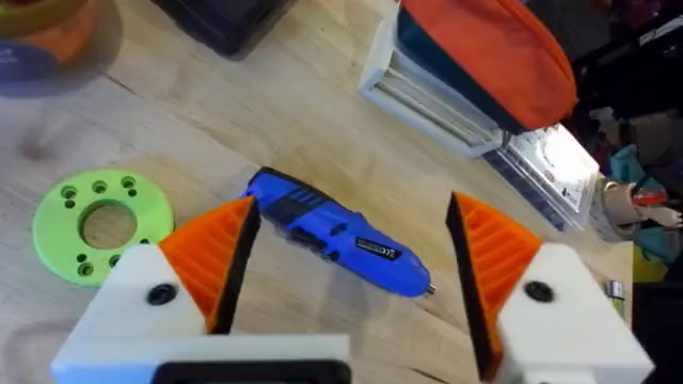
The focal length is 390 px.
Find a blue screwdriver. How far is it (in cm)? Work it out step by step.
Location: (342, 237)
Edge pixels: (248, 184), (432, 286)
Span in pixels = sqrt((432 - 248)^2 + (286 - 184)^2) = 210 px
Physical span ≈ 20.2 cm
Depth = focal length * physical span / span in pixels = 390 * 20.2 / 210 = 37.5 cm
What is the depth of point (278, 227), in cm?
36.6
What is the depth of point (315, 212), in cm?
34.8
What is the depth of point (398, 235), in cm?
43.1
